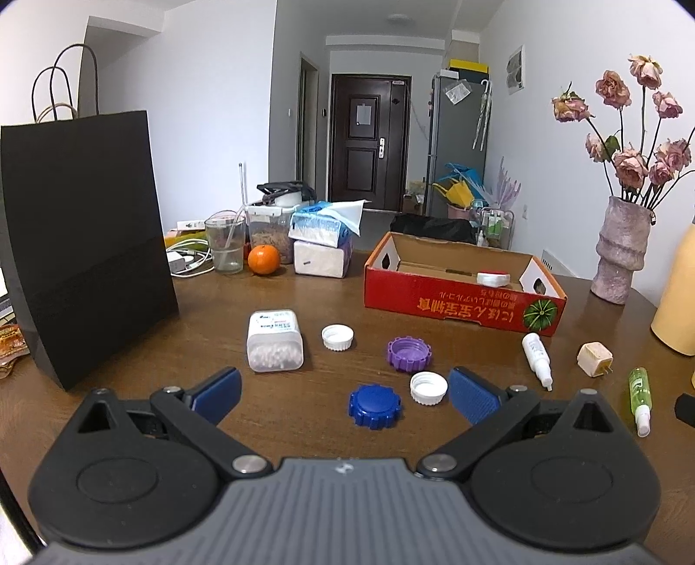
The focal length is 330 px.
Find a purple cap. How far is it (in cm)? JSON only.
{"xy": [408, 353], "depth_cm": 39.4}
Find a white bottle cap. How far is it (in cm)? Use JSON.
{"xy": [336, 336], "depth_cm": 42.7}
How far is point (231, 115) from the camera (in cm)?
252.2
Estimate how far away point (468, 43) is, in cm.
275.4
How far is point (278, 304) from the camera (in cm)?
52.9
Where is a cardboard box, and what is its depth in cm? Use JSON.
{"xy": [447, 265], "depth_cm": 68.3}
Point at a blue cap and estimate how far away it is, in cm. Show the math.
Pixel: (375, 405)
Edge pixels: (349, 401), (400, 413)
Apparent size = √((400 − 349)² + (413 − 401)²) = 52 px
Real size ≈ 5.3 cm
Distance from the camera = focal length × real size / apparent size = 330 × 5.3 / 52 = 33.6 cm
